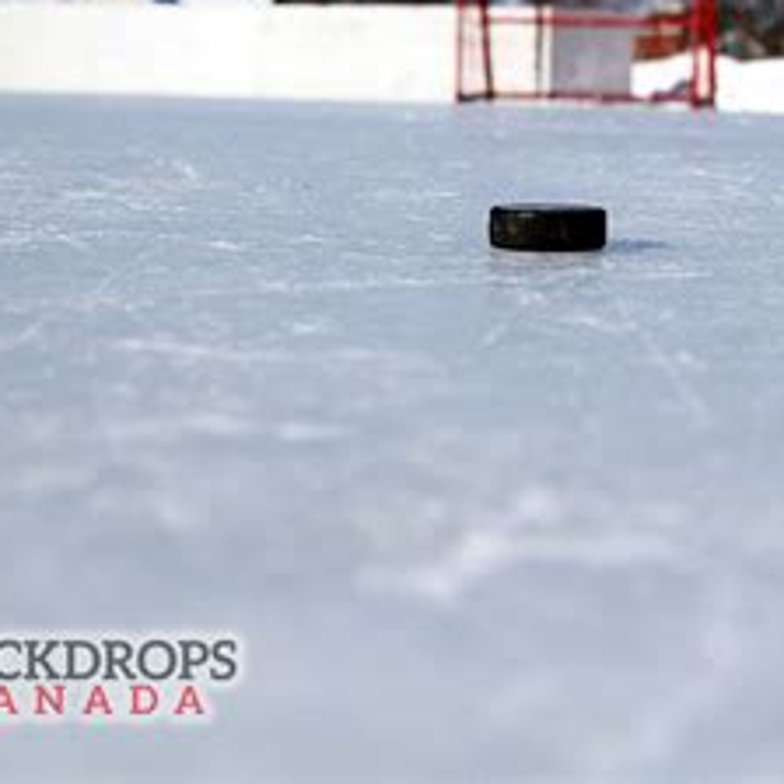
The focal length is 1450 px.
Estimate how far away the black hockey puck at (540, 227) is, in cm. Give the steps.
Endpoints: (487, 227), (607, 227)
Real size ≈ 22.4 cm
Apparent size = 607 − 487 = 120 px
Distance = focal length × real size ÷ apparent size = 1450 × 22.4 ÷ 120 = 270.7 cm
